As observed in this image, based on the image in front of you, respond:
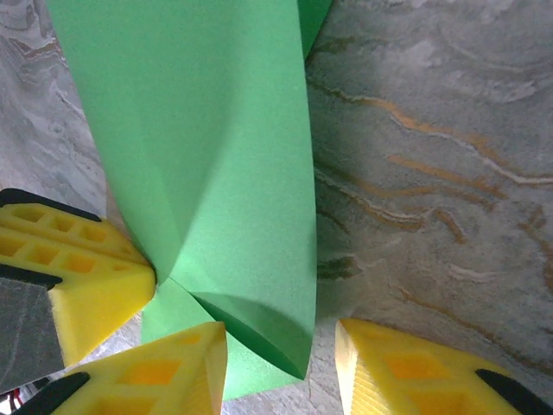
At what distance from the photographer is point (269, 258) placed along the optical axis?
95 millimetres

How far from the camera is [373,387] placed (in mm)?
61

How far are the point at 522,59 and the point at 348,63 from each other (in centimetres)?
3.1

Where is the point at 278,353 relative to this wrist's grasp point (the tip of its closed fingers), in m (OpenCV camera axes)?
(-0.001, 0.009, 0.010)

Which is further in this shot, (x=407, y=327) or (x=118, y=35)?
(x=118, y=35)

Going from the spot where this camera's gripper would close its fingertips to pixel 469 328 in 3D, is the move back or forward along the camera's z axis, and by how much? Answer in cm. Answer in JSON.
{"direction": "back", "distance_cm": 2.0}

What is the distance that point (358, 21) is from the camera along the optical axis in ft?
0.223

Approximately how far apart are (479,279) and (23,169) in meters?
0.233

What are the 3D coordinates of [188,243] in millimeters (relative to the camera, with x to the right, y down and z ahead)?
(-31, 12, 116)

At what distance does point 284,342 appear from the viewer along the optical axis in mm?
100

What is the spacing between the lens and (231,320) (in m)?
0.114

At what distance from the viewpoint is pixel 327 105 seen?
7.7 cm

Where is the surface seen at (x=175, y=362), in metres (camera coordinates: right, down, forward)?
(-0.021, 0.032, 0.070)

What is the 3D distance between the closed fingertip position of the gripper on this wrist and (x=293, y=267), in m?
0.020

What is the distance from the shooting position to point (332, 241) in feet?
0.285

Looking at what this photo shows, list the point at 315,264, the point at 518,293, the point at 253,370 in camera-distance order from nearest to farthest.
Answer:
the point at 518,293 → the point at 315,264 → the point at 253,370

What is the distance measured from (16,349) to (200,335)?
0.250 ft

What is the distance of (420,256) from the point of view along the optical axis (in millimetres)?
75

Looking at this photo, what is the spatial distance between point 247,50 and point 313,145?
0.026m

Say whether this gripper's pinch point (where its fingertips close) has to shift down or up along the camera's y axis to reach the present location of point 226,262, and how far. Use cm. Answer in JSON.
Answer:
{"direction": "up", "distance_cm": 1.8}

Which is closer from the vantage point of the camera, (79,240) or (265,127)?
(265,127)

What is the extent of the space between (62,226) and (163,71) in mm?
86

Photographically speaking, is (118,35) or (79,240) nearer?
(118,35)

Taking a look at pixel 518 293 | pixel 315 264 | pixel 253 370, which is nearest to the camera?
pixel 518 293

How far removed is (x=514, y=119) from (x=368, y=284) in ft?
0.155

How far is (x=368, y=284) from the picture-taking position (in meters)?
0.085

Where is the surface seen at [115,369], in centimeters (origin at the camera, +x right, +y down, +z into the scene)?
(-3.2, 3.2, 6.6)
